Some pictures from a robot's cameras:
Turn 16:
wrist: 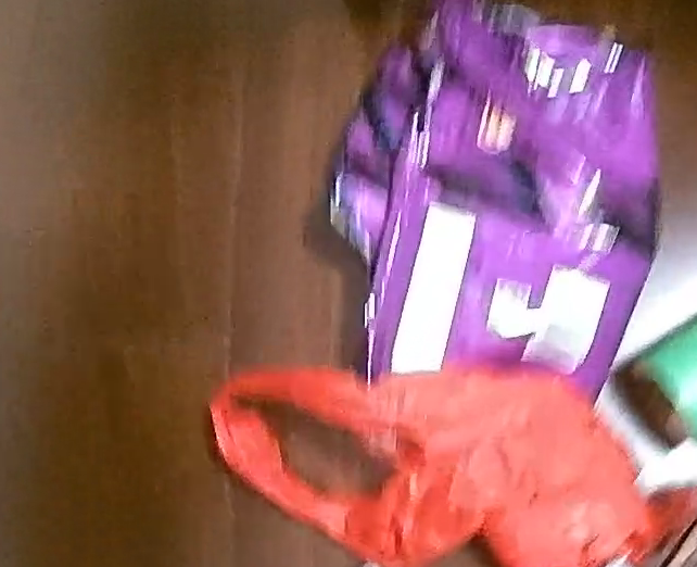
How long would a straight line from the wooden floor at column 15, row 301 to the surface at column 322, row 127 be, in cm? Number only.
19.2
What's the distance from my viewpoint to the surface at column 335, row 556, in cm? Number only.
36.7
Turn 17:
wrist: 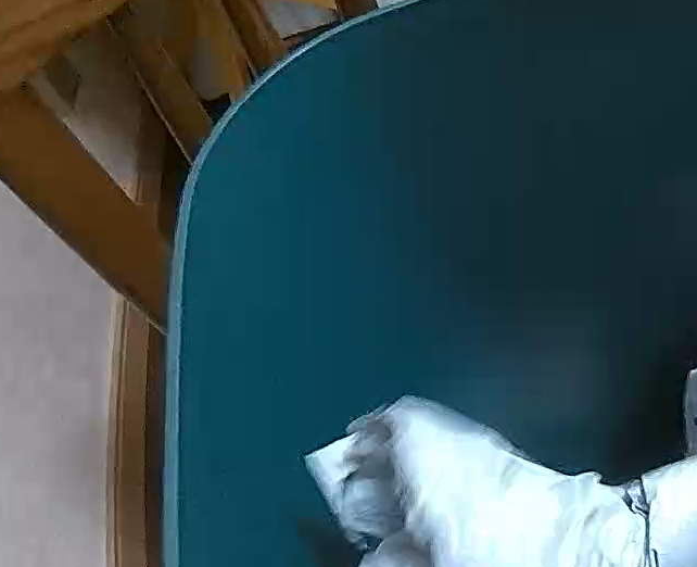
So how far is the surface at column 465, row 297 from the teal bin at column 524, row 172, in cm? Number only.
5.2
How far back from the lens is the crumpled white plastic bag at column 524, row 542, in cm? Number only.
13.1
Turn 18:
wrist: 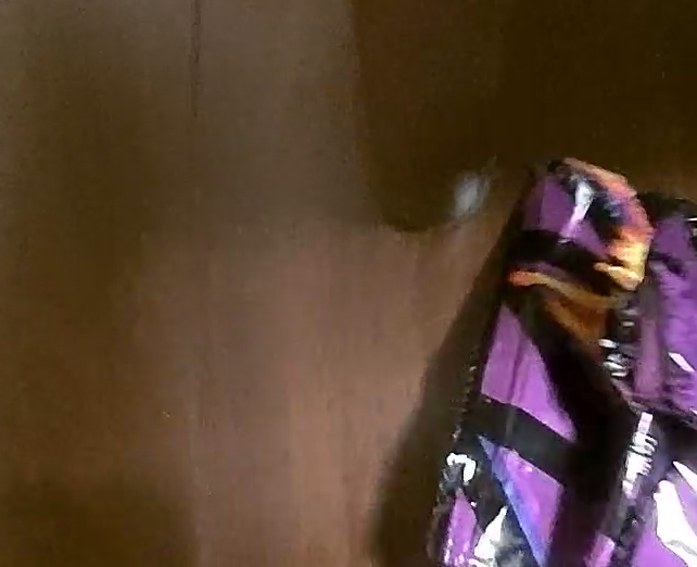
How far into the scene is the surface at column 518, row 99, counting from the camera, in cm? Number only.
23.7
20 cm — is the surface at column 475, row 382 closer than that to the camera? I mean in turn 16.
No
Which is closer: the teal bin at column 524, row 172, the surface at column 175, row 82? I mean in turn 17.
teal bin at column 524, row 172
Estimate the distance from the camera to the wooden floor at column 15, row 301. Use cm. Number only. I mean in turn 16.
43.1
